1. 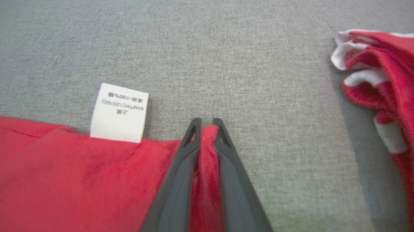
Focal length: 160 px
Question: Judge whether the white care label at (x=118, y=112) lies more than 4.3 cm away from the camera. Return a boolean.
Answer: True

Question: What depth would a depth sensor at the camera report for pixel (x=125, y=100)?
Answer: 9.0 cm.

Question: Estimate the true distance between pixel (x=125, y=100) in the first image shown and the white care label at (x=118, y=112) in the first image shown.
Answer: 0.8 cm.

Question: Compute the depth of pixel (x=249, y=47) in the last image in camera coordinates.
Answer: 12.3 cm.

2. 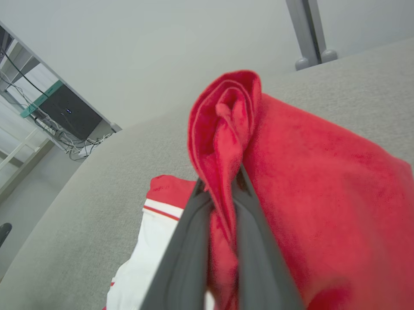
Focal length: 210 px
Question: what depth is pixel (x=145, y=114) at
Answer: 98.3 cm.

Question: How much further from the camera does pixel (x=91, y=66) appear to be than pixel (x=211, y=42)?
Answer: 22.5 cm.

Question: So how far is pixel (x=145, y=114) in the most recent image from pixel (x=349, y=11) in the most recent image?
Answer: 82.2 cm.

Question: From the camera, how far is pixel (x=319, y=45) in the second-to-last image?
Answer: 12.2 cm.

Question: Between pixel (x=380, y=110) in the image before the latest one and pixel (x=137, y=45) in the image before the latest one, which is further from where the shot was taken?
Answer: Pixel (x=137, y=45) in the image before the latest one.

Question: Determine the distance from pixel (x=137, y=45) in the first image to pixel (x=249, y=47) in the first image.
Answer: 8.8 cm.

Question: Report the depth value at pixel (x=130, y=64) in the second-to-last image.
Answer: 12.3 cm.

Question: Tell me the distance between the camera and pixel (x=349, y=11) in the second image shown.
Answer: 45.1 cm.

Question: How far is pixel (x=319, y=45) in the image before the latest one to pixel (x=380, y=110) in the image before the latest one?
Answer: 6.2 cm.

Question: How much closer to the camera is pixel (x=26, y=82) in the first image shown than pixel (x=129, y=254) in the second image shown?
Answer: 13.3 cm.

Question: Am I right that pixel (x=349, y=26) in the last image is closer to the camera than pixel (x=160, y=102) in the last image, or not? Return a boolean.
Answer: True

